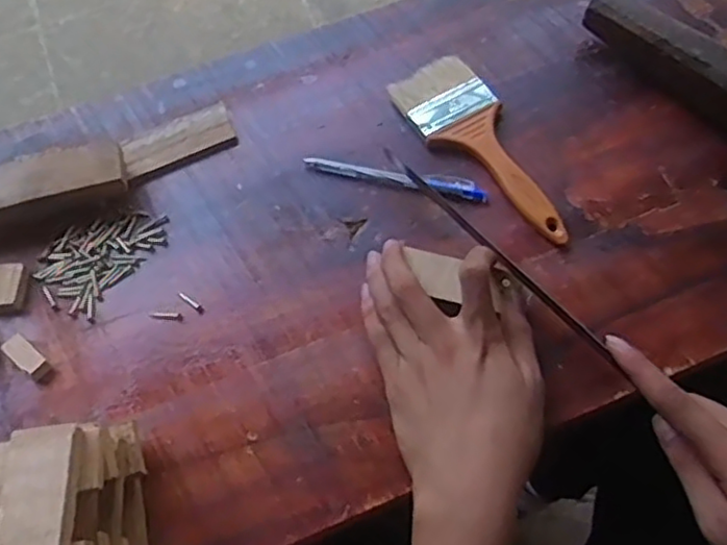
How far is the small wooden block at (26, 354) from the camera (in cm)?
44.8
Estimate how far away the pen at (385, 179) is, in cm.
50.7
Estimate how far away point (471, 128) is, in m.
0.506
